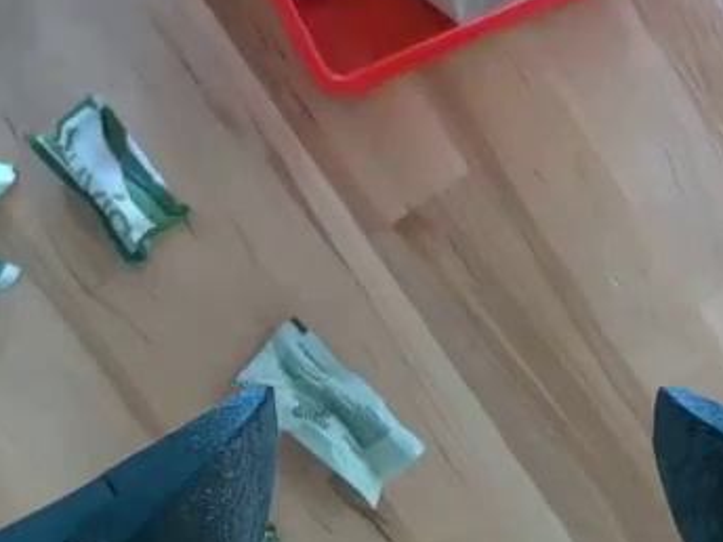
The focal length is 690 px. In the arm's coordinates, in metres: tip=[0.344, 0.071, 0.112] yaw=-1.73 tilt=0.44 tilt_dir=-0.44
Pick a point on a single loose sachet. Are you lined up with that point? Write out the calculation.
Single loose sachet: at (331, 412)
Where the gripper would land: (393, 373)
Error right in the picture ≈ -0.020 m
Error up in the picture ≈ -0.012 m
Picture right, in the arm's axes = (cos(yaw), sin(yaw)) = (cos(-1.73), sin(-1.73)) = (-0.159, -0.987)
Picture up, in the arm's axes = (-sin(yaw), cos(yaw)) = (0.987, -0.159)
Move = error right × picture right + error up × picture up = -0.020 × (-0.159, -0.987) + (-0.012) × (0.987, -0.159) = (-0.009, 0.022) m
Target = tip + move = (0.344, 0.071) + (-0.009, 0.022) = (0.335, 0.093) m
Distance to move = √((-0.009)² + 0.022²) = 0.024 m
Lined up (within 0.02 m)? 0.024 ≥ 0.02, so no
